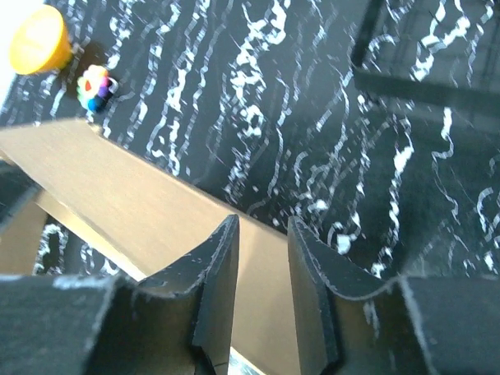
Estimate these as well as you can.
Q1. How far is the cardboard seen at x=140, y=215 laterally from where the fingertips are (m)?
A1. left: 0.072 meters

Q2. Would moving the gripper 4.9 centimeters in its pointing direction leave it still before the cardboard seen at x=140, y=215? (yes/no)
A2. no

